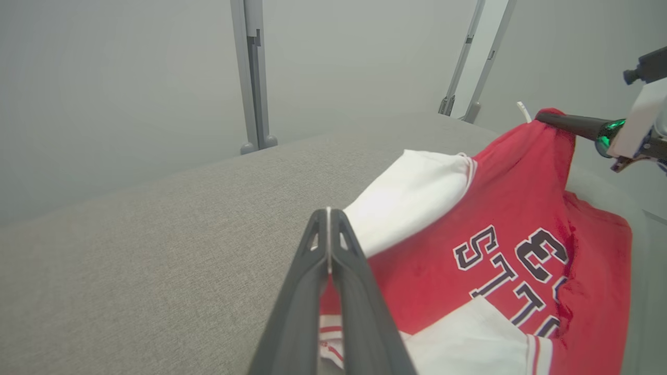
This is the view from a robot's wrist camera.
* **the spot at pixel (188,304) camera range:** 186 mm
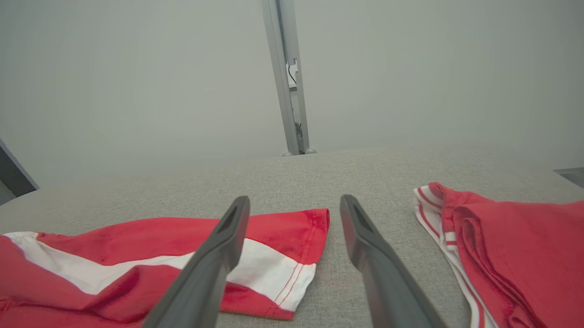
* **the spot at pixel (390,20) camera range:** 529 mm
